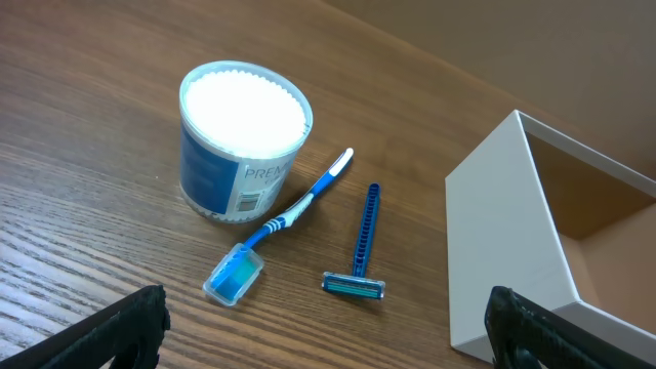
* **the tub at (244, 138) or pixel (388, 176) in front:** the tub at (244, 138)
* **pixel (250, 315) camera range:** 208mm
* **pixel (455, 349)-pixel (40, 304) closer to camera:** pixel (40, 304)
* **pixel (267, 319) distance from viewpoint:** 210mm
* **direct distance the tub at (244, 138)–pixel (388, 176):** 183mm
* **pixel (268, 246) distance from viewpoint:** 241mm
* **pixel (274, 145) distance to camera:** 195mm
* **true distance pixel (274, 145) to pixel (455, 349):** 198mm
